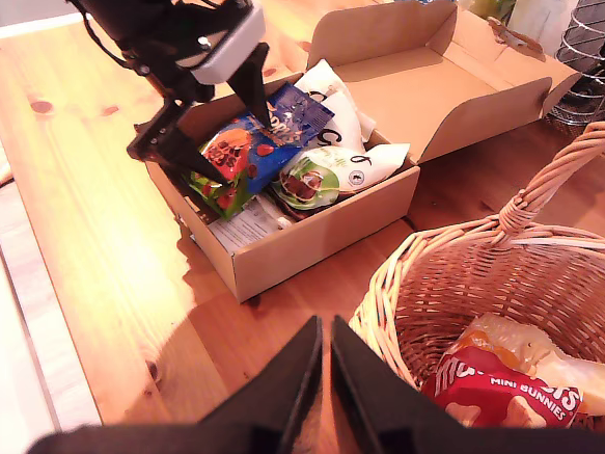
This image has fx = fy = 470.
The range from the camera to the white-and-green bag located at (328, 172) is 0.45 m.
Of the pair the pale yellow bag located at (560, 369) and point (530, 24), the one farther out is point (530, 24).
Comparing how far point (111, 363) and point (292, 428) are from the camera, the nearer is point (292, 428).
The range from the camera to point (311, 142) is 0.47 m.
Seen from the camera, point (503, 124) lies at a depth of 0.48 m.
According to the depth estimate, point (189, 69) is 0.36 m from the camera.
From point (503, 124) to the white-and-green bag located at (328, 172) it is 0.20 m.
